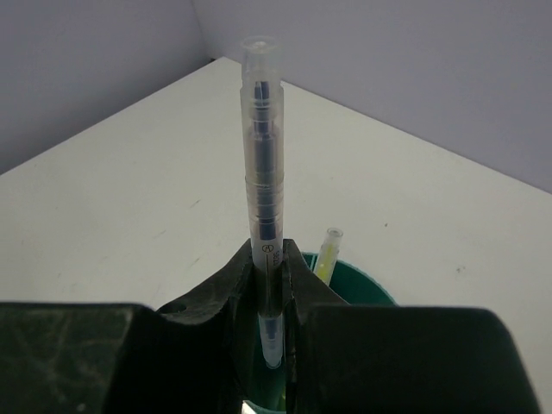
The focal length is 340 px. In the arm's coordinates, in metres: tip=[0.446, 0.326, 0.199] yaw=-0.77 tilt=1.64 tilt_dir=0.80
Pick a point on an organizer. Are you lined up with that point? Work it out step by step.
Organizer: at (366, 289)
Where the gripper would land if it went straight down: (302, 376)
Error right in the picture ~ 0.050 m
Error up in the picture ~ 0.025 m
Picture right, in the arm's axes = (cos(yaw), sin(yaw)) = (cos(-0.77), sin(-0.77)) = (0.718, -0.696)
Picture up, in the arm's axes = (-sin(yaw), cos(yaw)) = (0.696, 0.718)
Move = error right * picture right + error up * picture up = 0.050 * (0.718, -0.696) + 0.025 * (0.696, 0.718) = (0.053, -0.017) m
New position = tip + move = (0.446, 0.326) + (0.053, -0.017) = (0.499, 0.309) m
Distance to move = sqrt(0.053**2 + (-0.017)**2) = 0.056 m
Lined up (within 0.02 m)? 0.056 >= 0.02, so no
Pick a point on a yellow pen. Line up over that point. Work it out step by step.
Yellow pen: at (327, 254)
Where the gripper would land if it went straight down: (302, 376)
Error right in the picture ~ 0.024 m
Error up in the picture ~ 0.011 m
Picture right, in the arm's axes = (cos(yaw), sin(yaw)) = (cos(-0.77), sin(-0.77)) = (0.718, -0.696)
Picture up, in the arm's axes = (-sin(yaw), cos(yaw)) = (0.696, 0.718)
Move = error right * picture right + error up * picture up = 0.024 * (0.718, -0.696) + 0.011 * (0.696, 0.718) = (0.025, -0.009) m
New position = tip + move = (0.446, 0.326) + (0.025, -0.009) = (0.471, 0.317) m
Distance to move = sqrt(0.025**2 + (-0.009)**2) = 0.027 m
Already lined up (within 0.02 m)? 0.027 >= 0.02, so no
